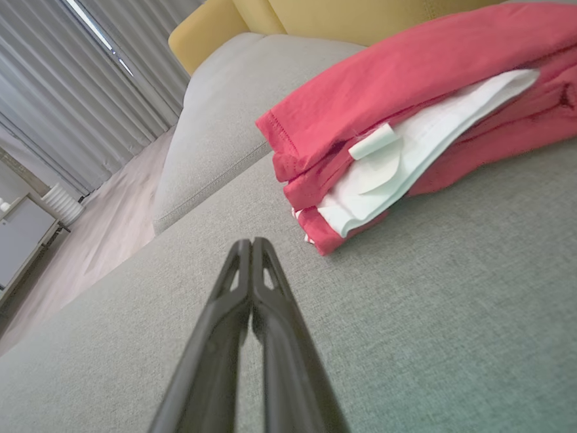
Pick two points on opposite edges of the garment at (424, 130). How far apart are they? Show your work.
Physical span ≈ 11.2 cm
Edge pixels: (324, 217), (481, 81)
Span in pixels = √((481 − 324)² + (217 − 81)²) = 208 px
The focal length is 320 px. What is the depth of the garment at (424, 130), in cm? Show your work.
Distance = focal length × physical span / span in pixels = 320 × 11.2 / 208 = 17.2 cm
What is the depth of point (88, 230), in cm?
260.7
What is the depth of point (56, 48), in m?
3.182
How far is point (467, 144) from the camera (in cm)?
17.5
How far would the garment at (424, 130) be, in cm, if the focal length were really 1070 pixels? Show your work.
Distance = focal length × physical span / span in pixels = 1070 × 11.2 / 208 = 57.6 cm
